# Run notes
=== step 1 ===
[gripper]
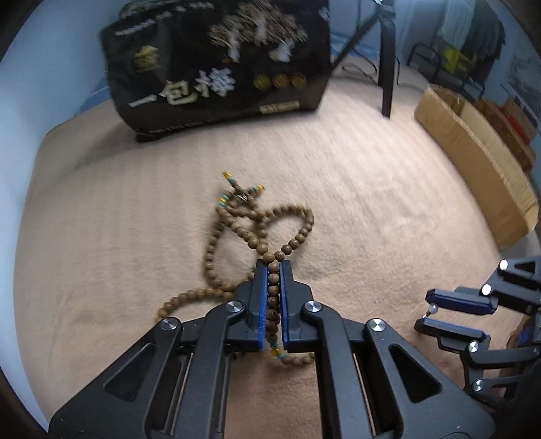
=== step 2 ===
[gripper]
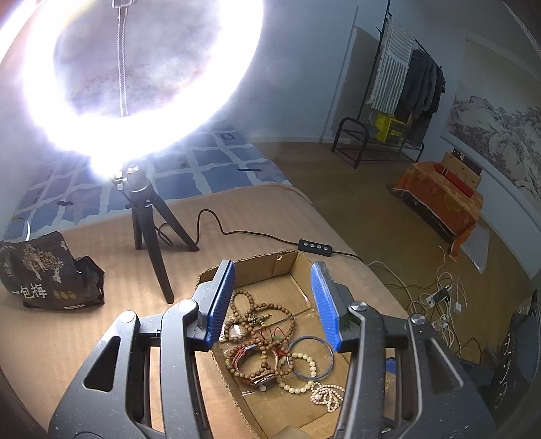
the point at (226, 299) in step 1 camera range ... 12.5 cm
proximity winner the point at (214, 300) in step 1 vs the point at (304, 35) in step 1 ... the point at (214, 300) in step 1
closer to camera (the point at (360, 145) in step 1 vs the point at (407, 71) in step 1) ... the point at (360, 145) in step 1
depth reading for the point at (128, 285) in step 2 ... 27.0 cm
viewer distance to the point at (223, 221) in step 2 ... 43.3 cm
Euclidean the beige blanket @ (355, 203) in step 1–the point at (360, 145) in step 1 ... 8.0 cm
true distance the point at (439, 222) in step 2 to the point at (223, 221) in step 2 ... 151.0 cm
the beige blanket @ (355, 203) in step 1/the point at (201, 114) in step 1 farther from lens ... the point at (201, 114) in step 1
